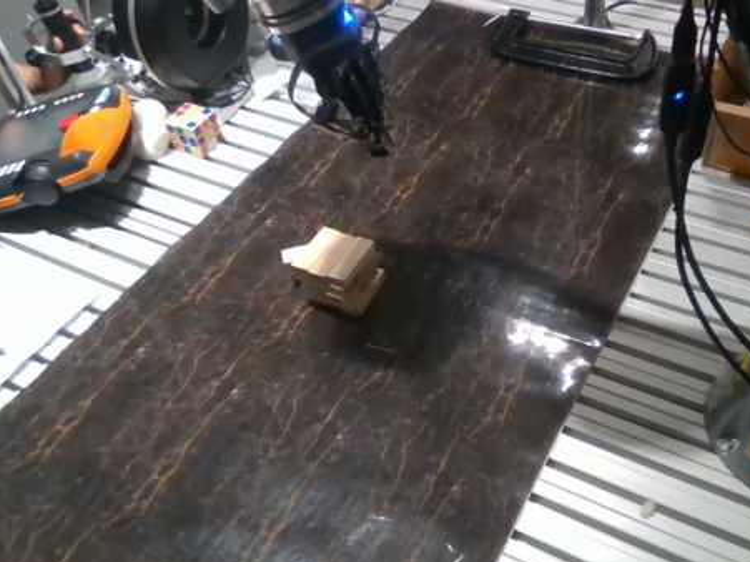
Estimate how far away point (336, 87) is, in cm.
74.6
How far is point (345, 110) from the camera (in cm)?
78.8
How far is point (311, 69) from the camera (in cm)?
73.0
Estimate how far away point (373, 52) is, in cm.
80.5
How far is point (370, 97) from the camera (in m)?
0.798
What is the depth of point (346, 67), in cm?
76.2
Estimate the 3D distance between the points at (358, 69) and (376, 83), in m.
0.043
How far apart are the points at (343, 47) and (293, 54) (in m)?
0.048
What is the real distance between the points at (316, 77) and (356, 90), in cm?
4.6
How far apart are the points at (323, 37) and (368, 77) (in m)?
0.086
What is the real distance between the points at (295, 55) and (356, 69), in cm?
7.0
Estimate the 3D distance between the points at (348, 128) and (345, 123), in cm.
0.9
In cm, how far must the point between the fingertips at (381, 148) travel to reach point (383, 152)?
1.3
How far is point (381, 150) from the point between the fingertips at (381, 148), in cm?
1.5
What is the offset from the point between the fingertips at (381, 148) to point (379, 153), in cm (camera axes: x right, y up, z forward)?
0.0, -0.8, -1.5
